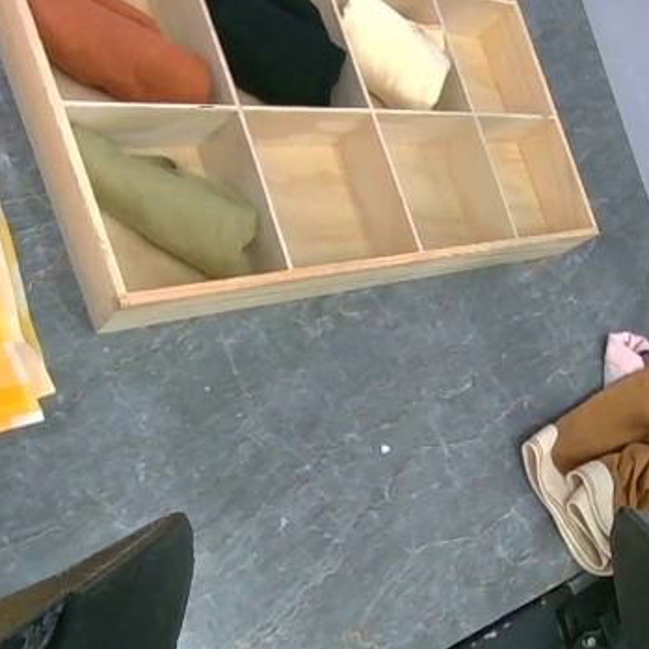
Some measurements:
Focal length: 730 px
- To move the rust-brown garment at [97, 39] toward the middle of the image, do I slide it left or right?
- Right
- After the wrist spins the camera 360 degrees about its viewing axis, where does the rust-brown garment at [97, 39] appear, left or right?
- Left
